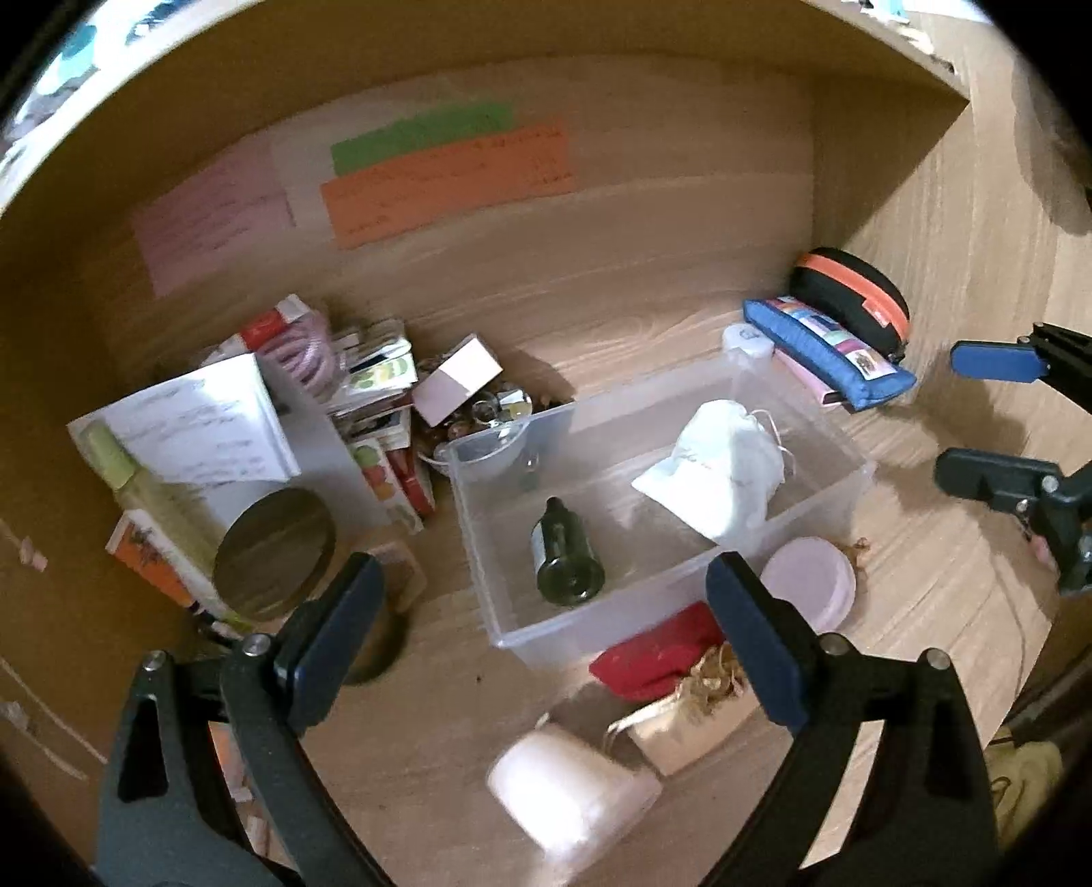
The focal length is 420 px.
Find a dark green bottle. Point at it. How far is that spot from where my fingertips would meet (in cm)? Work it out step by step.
Where the fingertips would meet: at (545, 551), depth ≈ 13.1 cm
Dark green bottle: at (570, 574), depth ≈ 24.1 cm
Forward = object depth − fingertip depth = 24.1 − 13.1 = 11.0 cm
Right of the fingertips ≈ 1.5 cm
Down from the fingertips ≈ 4.4 cm
Distance = √(forward² + right² + down²) = √(11.0² + 1.5² + 4.4²) = 11.9 cm
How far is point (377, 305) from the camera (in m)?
0.327
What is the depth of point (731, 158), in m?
0.335
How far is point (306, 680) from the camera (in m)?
0.061
